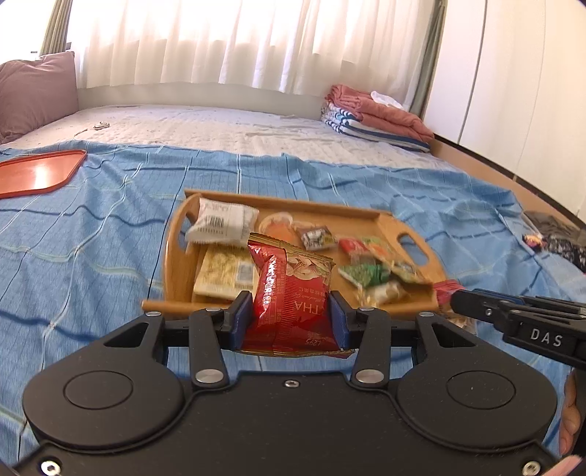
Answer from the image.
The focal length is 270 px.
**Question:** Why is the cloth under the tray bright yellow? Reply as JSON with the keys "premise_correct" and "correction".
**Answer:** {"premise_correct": false, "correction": "The cloth under the tray is blue with a small light pattern, not bright yellow."}

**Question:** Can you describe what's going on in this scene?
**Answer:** A black gripper is holding a shiny packet above a wooden tray with handles that contains several small packages. The tray rests on a blue patterned cloth. Behind it are a light-coloured bedspread or mattress with some folded fabric on it, and a curtained window.

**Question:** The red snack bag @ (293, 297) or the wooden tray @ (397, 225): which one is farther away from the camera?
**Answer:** wooden tray

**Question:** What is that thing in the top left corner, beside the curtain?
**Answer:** It is a mauve pillow or cushion.

